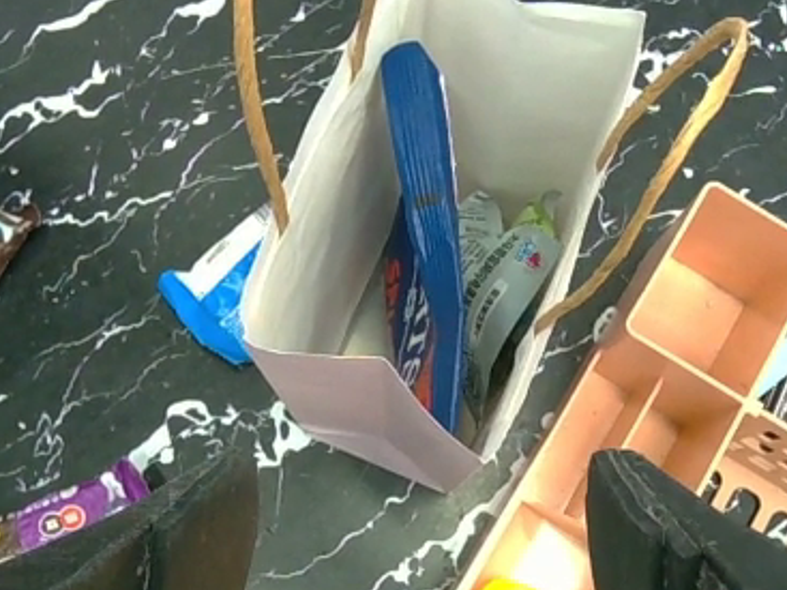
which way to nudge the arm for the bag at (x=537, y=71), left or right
right
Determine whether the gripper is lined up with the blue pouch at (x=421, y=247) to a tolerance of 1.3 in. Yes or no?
no
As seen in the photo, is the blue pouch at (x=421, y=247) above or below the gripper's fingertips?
above
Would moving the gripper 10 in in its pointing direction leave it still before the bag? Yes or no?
no
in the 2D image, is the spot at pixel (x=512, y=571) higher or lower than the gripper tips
lower
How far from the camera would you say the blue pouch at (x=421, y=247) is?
10.8 in
